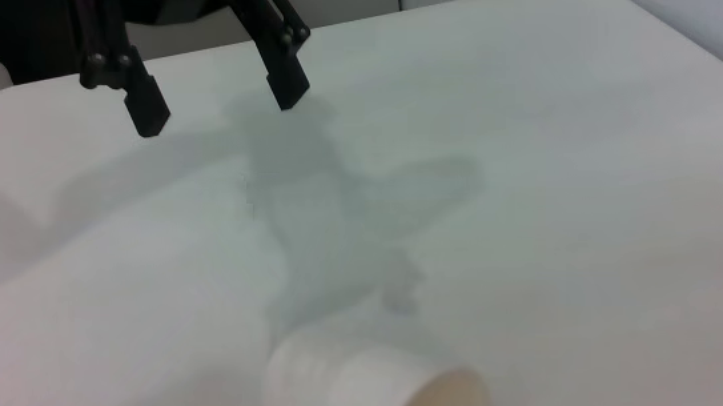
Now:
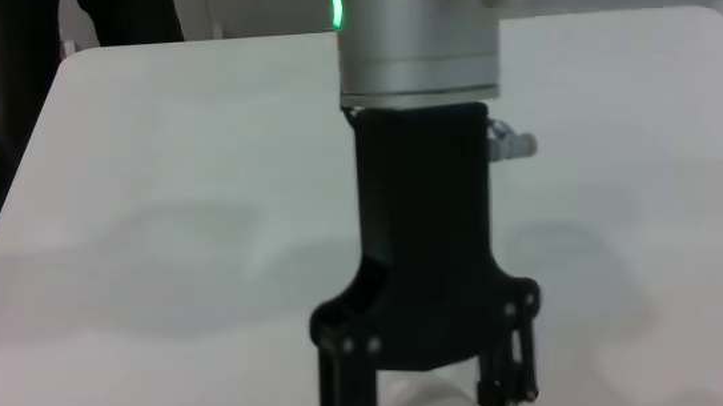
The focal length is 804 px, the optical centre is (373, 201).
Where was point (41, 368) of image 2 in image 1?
[0, 382]
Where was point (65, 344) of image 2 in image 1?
[20, 357]
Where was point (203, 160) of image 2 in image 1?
[132, 175]
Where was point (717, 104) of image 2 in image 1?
[604, 62]
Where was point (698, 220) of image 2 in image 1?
[595, 164]
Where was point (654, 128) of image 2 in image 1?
[550, 90]
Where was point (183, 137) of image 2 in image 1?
[110, 157]
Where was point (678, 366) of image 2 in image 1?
[588, 291]
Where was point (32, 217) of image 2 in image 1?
out of view
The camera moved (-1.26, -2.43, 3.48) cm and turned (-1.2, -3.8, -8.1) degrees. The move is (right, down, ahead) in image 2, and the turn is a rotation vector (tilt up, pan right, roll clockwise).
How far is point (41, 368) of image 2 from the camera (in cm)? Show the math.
Same point in image 1: (0, 382)
Lens distortion: small
Corrected for the turn = (0, 382) rotated by (1.2, 3.8, 8.1) degrees = (44, 311)
Disparity in y = 311 - 368 = -57 px
Pixels from centre = 311 - 201 = 110 px
Depth = (focal length · move down - pixels from centre · move ahead) / disparity = (804 · (-2.43) - 110 · 3.48) / (-57) = (-1953.72 - 382.8) / (-57) = -2336.52 / (-57) = 41.0 cm
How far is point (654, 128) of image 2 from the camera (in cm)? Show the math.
Same point in image 1: (550, 90)
Lens distortion: small
Corrected for the turn = (550, 90) rotated by (1.2, 3.8, 8.1) degrees = (623, 101)
Disparity in x = 623 - 654 = -31 px
Pixels from centre = 623 - 373 = 250 px
Depth = (focal length · move right - pixels from centre · move ahead) / disparity = (804 · (-1.26) - 250 · 3.48) / (-31) = (-1013.04 - 870) / (-31) = -1883.04 / (-31) = 60.7 cm
